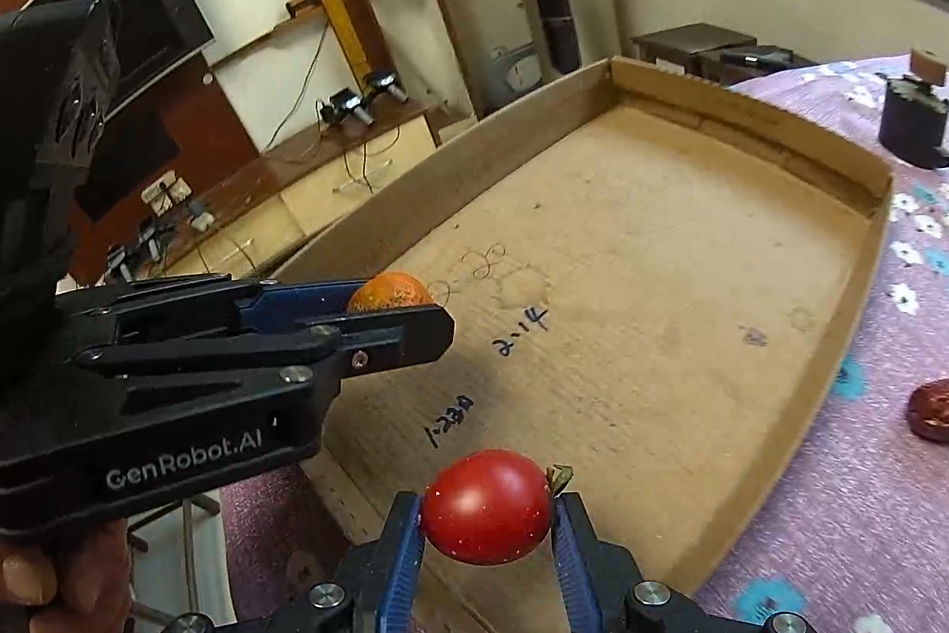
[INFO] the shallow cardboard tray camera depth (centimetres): 21
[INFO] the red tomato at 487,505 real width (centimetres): 3
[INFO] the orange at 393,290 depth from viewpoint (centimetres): 15
